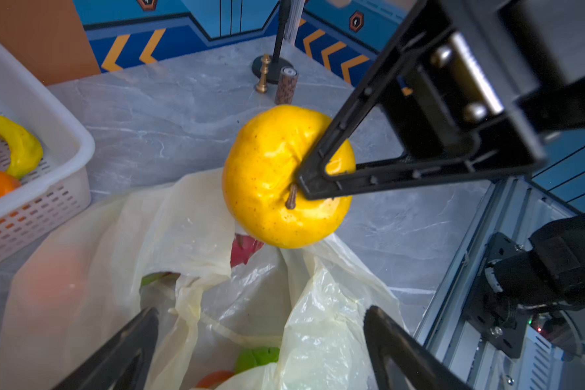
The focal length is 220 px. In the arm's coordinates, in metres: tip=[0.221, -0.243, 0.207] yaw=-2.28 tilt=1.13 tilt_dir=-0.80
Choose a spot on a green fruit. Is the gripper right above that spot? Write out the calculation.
Green fruit: at (256, 355)
Where the gripper would land: (232, 353)
Offset right in the picture ~ 0.023 m
Offset up in the picture ~ -0.002 m
Picture right, in the arm's axes = (cos(yaw), sin(yaw)) = (cos(-2.28), sin(-2.28)) = (-0.651, -0.759)
Picture up, in the arm's axes = (-sin(yaw), cos(yaw)) = (0.759, -0.651)
Move = offset right * picture right + offset up * picture up = 0.023 * (-0.651, -0.759) + (-0.002) * (0.759, -0.651) = (-0.016, -0.016) m
New position = tip + move = (0.221, -0.243) + (-0.016, -0.016) = (0.205, -0.259) m
Distance to move = sqrt((-0.016)**2 + (-0.016)**2) = 0.023 m
Lined up (within 0.02 m)? 0.023 >= 0.02, so no
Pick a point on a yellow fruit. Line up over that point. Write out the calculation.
Yellow fruit: at (275, 177)
Where the gripper would land: (232, 353)
Offset right in the picture ~ 0.001 m
Offset up in the picture ~ 0.054 m
Picture right, in the arm's axes = (cos(yaw), sin(yaw)) = (cos(-2.28), sin(-2.28)) = (-0.651, -0.759)
Picture up, in the arm's axes = (-sin(yaw), cos(yaw)) = (0.759, -0.651)
Move = offset right * picture right + offset up * picture up = 0.001 * (-0.651, -0.759) + 0.054 * (0.759, -0.651) = (0.040, -0.036) m
New position = tip + move = (0.221, -0.243) + (0.040, -0.036) = (0.261, -0.279) m
Distance to move = sqrt(0.040**2 + (-0.036)**2) = 0.054 m
Lined up already (within 0.02 m)? 0.054 >= 0.02, so no
